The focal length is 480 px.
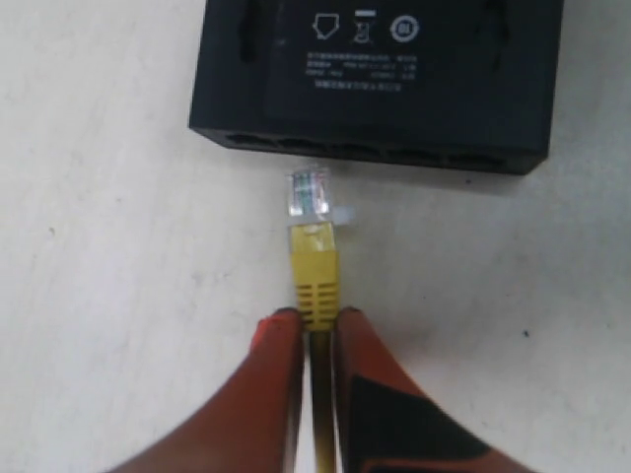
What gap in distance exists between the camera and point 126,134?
0.147 meters

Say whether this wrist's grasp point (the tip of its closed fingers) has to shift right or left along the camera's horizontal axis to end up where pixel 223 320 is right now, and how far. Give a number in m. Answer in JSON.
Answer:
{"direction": "left", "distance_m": 0.026}

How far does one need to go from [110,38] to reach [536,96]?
124mm

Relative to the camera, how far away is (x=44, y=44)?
157 mm

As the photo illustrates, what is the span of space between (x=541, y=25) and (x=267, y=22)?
0.059 m

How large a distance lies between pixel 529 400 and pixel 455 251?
0.038 m

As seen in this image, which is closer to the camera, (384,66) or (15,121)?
(384,66)

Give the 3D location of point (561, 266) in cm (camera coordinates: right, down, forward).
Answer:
(5.9, 1.2, 11.6)

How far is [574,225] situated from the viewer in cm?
11.7

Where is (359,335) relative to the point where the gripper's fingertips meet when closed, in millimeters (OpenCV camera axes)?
(8, -7, -20)

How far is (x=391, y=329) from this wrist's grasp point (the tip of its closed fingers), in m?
0.019

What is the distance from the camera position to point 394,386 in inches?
3.21

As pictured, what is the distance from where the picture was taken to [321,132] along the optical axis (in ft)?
0.355

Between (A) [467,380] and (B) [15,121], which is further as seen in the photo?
(B) [15,121]

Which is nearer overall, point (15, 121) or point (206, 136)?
point (206, 136)

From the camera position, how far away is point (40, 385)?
0.474ft

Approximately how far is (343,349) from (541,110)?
2.45 inches

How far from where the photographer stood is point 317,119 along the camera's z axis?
0.356 feet

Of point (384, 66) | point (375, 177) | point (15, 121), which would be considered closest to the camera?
point (384, 66)

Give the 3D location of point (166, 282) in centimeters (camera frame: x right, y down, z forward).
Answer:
(-4.2, 1.9, 13.9)

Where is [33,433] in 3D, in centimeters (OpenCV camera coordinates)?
(-8.2, 6.4, 14.3)

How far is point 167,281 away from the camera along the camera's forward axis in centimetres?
13.9

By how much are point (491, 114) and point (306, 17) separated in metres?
0.046

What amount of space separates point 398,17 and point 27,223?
0.125 m

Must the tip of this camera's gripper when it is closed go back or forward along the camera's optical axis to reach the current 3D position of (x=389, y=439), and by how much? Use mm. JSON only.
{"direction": "back", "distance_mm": 53}

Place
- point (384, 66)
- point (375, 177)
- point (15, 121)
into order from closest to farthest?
point (384, 66) → point (375, 177) → point (15, 121)

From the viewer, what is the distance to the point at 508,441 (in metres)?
0.115
